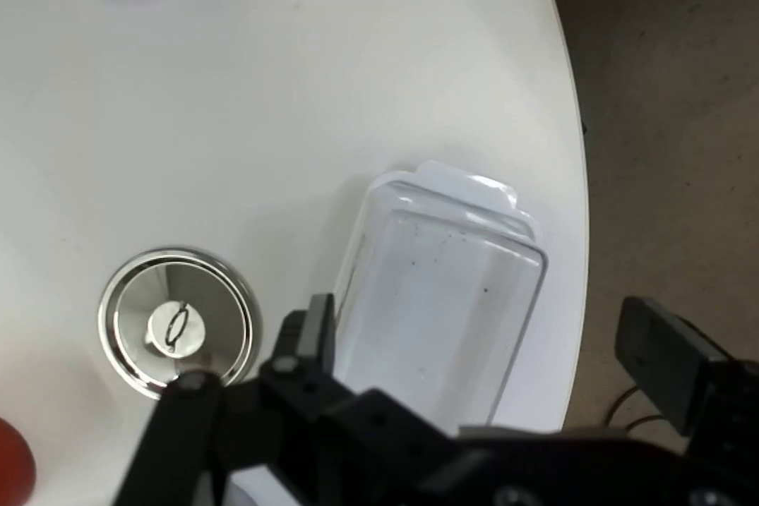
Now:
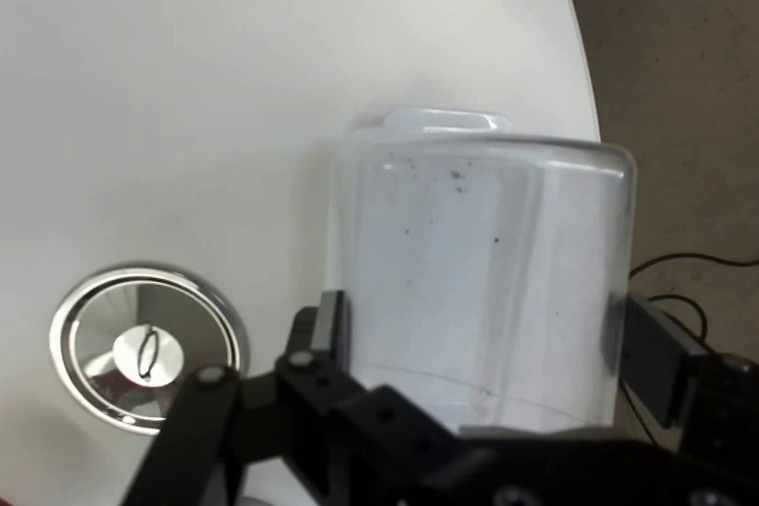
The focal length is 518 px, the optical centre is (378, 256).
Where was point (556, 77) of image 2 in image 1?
[560, 162]
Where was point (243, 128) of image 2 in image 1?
[299, 155]
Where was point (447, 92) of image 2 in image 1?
[468, 157]
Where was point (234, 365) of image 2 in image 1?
[242, 353]
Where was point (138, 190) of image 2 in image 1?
[204, 188]
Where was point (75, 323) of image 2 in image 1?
[125, 289]
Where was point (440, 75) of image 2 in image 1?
[465, 143]
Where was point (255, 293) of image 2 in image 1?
[277, 292]
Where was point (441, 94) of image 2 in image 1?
[463, 159]
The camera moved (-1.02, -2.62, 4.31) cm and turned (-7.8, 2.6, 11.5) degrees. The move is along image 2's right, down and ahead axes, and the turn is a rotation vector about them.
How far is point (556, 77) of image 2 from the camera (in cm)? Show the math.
In image 1: (560, 162)
Lens distortion: small
Without the rotation = (560, 162) rotated by (7.8, -2.6, -11.5) degrees = (511, 56)
Parallax in x = 511 - 556 = -45 px
Pixels from centre = 511 - 378 = 133 px
Depth = (focal length · move right - pixels from centre · move ahead) / parallax = (518 · (-1.02) - 133 · 4.31) / (-45) = (-528.36 - 573.23) / (-45) = -1101.59 / (-45) = 24.5 cm
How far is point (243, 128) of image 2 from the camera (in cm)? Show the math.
In image 1: (299, 155)
Lens distortion: small
Without the rotation = (299, 155) rotated by (7.8, -2.6, -11.5) degrees = (245, 100)
Parallax in y = 100 - 128 = -28 px
Pixels from centre = 100 - 256 = -156 px
Depth = (focal length · move down - pixels from centre · move ahead) / parallax = (518 · (-2.62) - (-156) · 4.31) / (-28) = (-1357.16 - (-672.36)) / (-28) = -684.8 / (-28) = 24.5 cm
